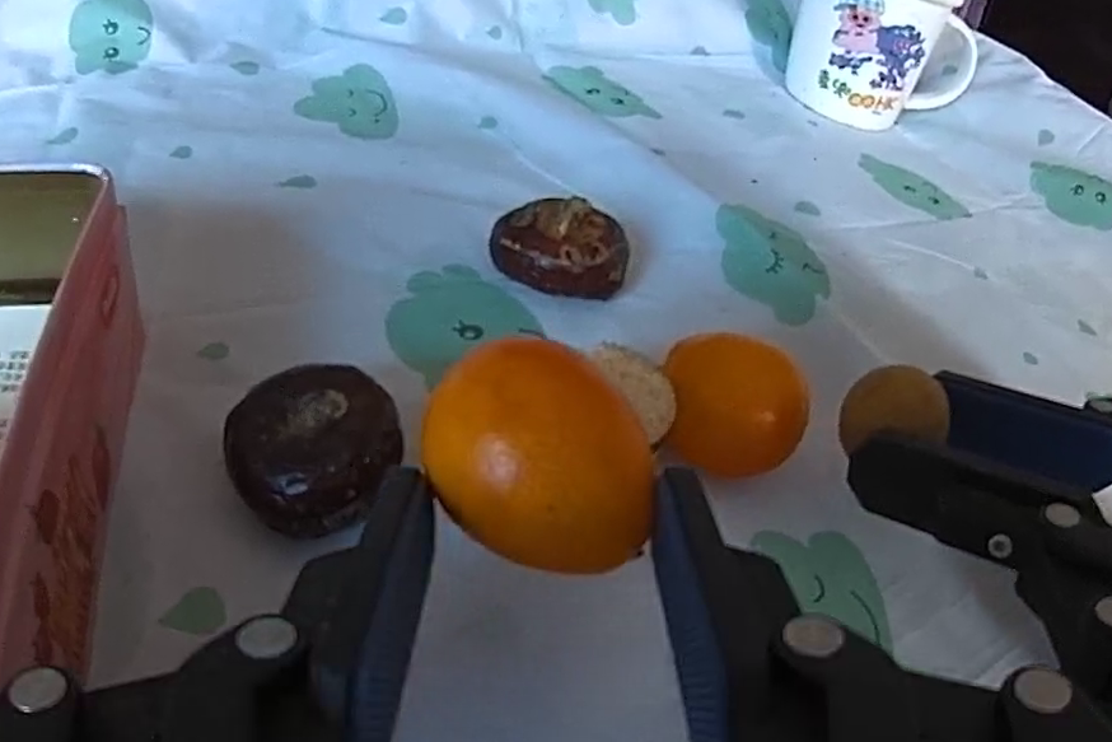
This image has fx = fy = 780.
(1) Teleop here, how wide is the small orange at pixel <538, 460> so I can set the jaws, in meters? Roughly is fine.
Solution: Somewhere near 0.04m.
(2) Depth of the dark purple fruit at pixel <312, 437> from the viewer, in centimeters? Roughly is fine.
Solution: Depth: 15cm.
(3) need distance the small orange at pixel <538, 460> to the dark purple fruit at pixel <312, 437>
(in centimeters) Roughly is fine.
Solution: roughly 6cm
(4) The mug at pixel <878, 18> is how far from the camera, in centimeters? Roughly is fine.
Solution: Depth: 38cm.
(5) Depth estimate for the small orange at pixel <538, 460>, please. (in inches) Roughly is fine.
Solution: The small orange at pixel <538, 460> sits about 4in away.
